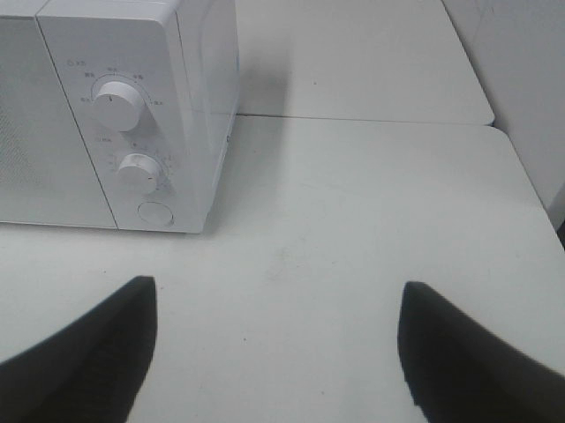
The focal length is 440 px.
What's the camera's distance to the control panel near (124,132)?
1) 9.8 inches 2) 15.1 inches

2) 15.1 inches

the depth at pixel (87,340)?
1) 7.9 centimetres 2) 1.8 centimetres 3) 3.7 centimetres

1) 7.9 centimetres

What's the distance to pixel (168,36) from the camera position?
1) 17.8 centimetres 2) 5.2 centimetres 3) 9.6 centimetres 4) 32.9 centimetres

4) 32.9 centimetres

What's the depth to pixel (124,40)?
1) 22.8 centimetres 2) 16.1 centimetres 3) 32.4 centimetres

3) 32.4 centimetres

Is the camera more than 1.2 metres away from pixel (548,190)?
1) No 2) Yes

1) No

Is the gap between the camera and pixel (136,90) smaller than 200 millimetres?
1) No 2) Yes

1) No

